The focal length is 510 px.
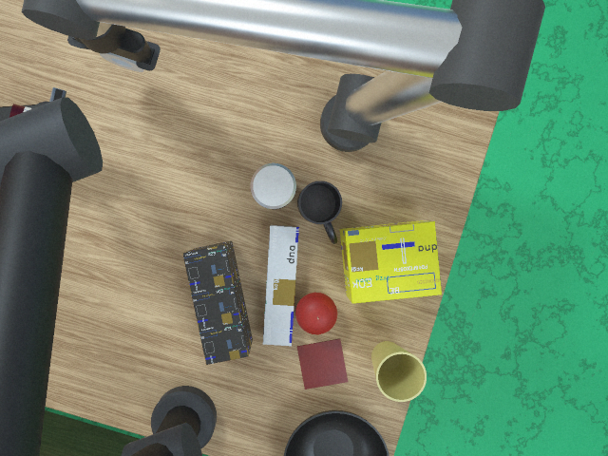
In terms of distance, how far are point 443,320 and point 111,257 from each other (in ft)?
3.30

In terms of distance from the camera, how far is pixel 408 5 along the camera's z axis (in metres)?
0.42

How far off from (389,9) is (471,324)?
124.9 cm

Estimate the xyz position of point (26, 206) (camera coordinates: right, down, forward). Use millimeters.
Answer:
(-241, -18, 428)

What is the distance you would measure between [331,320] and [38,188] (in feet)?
1.61

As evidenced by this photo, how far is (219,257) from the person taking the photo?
0.74 m

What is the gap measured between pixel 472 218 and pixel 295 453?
912 mm

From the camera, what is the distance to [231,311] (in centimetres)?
74.8

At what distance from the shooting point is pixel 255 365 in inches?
33.63

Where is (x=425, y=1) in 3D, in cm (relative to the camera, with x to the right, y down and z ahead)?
(34.3, -64.3, 146.8)

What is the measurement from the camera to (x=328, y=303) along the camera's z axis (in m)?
0.80

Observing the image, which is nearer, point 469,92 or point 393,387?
point 469,92

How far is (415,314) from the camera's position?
2.828 ft

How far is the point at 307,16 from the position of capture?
427 millimetres

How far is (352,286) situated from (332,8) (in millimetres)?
451

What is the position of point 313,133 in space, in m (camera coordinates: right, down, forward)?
(0.016, -0.157, 0.846)

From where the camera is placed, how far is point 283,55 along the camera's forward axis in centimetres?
83.9

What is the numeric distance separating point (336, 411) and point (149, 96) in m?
0.60

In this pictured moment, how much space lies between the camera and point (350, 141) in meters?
0.81
